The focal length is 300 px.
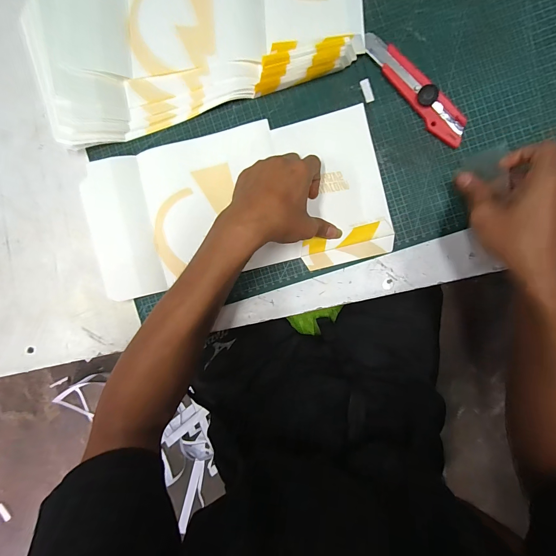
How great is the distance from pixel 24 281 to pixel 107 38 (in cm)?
32.8

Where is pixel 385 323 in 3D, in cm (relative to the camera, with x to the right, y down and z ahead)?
(17.0, 7.0, 47.4)

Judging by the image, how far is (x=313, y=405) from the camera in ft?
1.436

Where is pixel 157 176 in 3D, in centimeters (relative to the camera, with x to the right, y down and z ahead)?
(-15.2, -12.8, 38.1)

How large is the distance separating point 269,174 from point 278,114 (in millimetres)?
118

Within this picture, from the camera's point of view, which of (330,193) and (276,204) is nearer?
(276,204)

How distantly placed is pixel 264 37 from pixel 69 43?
0.742 ft

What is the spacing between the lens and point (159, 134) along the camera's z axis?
37.5 cm

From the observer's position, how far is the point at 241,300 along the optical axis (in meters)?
0.382

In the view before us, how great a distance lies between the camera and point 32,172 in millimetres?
401

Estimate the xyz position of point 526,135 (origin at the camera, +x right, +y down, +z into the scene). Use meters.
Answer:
(0.288, -0.165, 0.338)

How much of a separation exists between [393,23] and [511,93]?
0.161 meters

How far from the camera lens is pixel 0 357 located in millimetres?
432

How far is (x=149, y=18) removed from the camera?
356 millimetres

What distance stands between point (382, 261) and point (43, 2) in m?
0.492

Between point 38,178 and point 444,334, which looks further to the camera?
point 444,334

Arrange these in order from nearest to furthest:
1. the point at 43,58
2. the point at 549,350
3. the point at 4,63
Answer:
1. the point at 549,350
2. the point at 43,58
3. the point at 4,63

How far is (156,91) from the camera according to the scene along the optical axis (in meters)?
0.366

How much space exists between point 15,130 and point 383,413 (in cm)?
62.5

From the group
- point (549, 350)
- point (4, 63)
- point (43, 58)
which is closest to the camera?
point (549, 350)

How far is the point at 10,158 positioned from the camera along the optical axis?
0.400m

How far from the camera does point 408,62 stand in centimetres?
33.7

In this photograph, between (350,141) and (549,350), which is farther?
(350,141)
